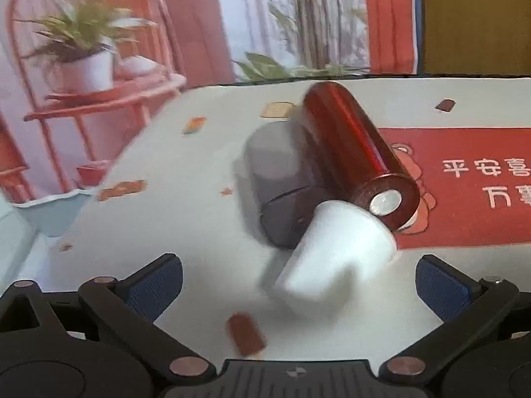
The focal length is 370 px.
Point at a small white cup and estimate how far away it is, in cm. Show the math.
Location: (346, 244)
Opposite edges: (298, 243), (365, 281)
Apparent span = √((365 − 298)² + (281 − 243)²) = 77 px
Actual span ≈ 5.1 cm
Depth = focal length × actual span ÷ apparent span = 370 × 5.1 ÷ 77 = 24.5 cm
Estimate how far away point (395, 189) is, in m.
0.271
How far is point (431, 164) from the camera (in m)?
0.355
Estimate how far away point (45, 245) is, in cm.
102.4
